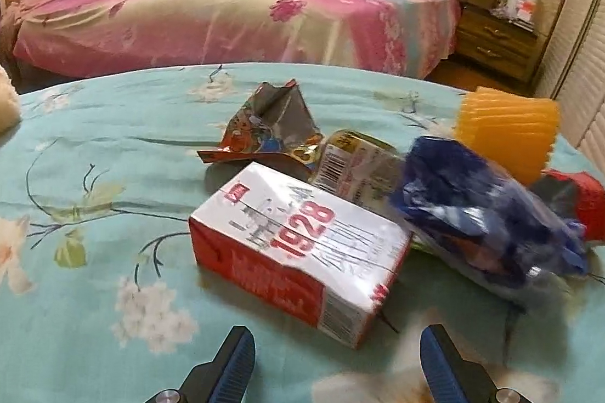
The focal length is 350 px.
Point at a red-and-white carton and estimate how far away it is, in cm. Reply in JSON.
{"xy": [300, 256], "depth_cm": 13.4}
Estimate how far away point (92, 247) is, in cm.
15.2
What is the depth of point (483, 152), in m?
0.233
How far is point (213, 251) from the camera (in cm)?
14.6
